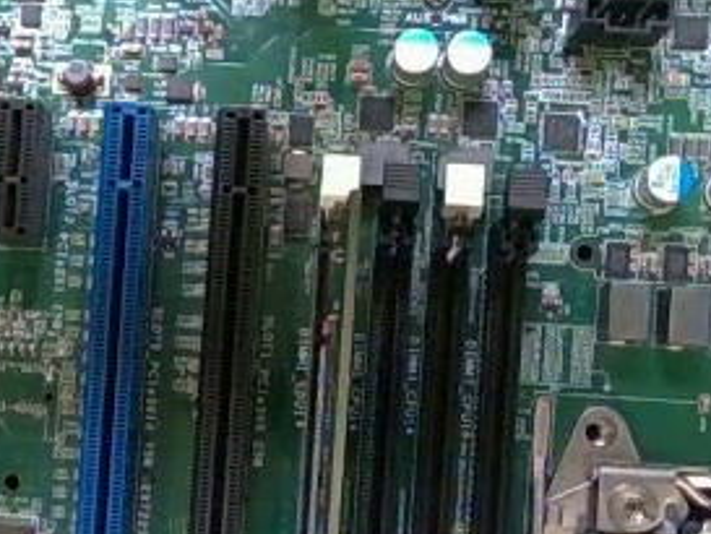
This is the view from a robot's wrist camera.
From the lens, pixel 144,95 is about 19.5 cm away.
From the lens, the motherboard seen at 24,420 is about 18.5 cm away.
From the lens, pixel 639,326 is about 18.8 cm away.
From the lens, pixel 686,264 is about 19.4 cm away.
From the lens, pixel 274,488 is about 18.5 cm away.
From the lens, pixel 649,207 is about 19.5 cm away.
